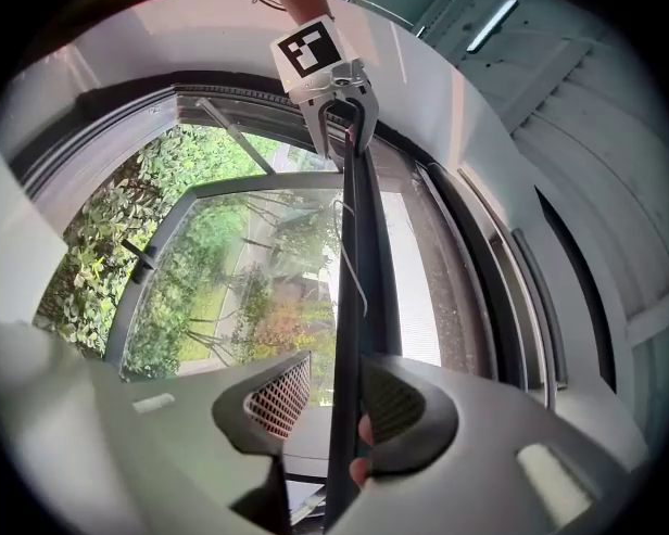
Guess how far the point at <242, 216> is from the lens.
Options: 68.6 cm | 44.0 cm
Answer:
44.0 cm
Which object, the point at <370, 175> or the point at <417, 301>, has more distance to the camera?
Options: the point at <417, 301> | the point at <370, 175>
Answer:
the point at <417, 301>
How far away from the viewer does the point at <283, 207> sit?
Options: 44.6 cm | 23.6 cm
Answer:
44.6 cm
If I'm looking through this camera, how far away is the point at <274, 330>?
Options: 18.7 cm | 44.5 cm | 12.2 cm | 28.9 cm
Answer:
28.9 cm
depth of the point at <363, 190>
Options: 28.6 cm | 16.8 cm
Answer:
16.8 cm
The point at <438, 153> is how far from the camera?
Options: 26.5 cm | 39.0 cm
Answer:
39.0 cm
